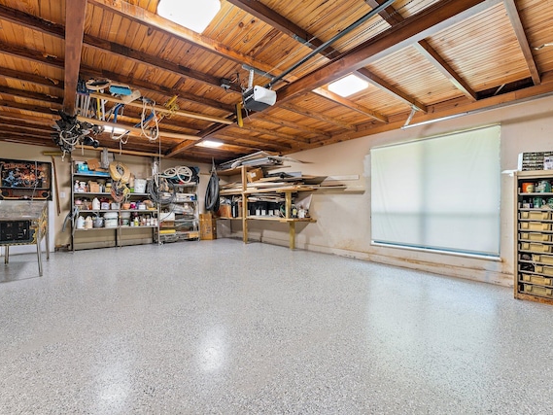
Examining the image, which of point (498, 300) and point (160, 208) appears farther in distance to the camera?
point (160, 208)

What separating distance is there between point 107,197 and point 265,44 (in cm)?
633

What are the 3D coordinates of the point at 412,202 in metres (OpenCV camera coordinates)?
(2.27, -0.08, 4.37)

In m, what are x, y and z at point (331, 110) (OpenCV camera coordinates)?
(0.90, -1.59, 4.23)

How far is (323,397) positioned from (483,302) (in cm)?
242

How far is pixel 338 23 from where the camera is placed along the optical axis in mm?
2232

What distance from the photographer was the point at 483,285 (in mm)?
3433

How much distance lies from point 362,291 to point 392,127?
3.01 metres

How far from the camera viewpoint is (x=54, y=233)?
5.98 metres

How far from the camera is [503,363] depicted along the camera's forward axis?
5.61 ft

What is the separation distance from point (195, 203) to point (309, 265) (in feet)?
15.5

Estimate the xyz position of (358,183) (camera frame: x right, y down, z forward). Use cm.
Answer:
(161, -48, 516)

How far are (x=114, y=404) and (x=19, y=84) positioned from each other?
160 inches

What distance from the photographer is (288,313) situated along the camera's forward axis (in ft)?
7.93

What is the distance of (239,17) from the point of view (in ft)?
6.95

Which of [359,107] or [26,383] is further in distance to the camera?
[359,107]

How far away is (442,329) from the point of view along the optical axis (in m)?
2.16

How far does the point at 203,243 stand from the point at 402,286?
17.4 feet

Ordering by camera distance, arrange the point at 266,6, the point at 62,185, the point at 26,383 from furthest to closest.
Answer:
the point at 62,185, the point at 266,6, the point at 26,383

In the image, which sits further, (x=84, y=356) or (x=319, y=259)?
(x=319, y=259)

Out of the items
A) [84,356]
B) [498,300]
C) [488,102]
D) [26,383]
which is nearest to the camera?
[26,383]

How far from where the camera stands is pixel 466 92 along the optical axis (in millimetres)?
3392

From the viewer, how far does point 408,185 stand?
4402 mm
